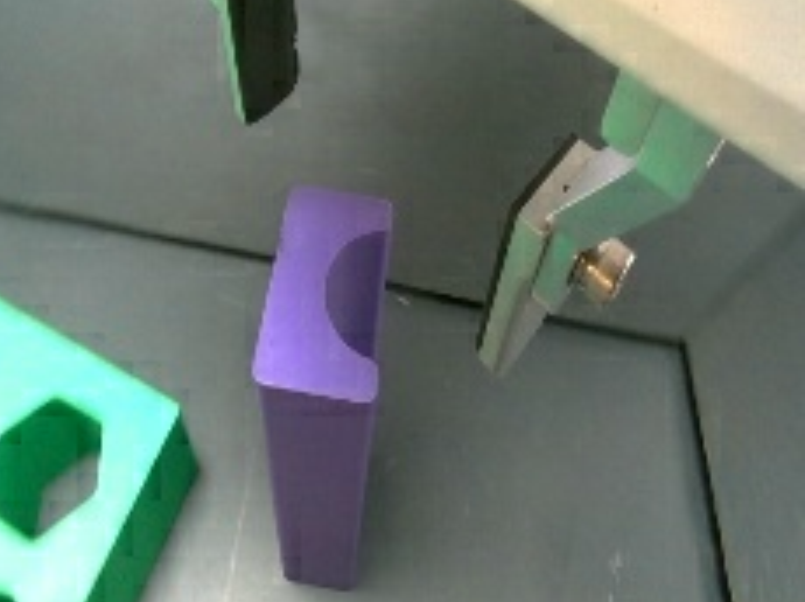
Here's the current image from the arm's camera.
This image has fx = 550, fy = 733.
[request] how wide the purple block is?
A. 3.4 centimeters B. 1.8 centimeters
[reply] A
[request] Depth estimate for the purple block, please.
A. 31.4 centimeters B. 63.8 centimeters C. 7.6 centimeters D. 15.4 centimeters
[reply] D
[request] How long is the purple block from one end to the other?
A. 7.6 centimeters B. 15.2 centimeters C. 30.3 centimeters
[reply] B
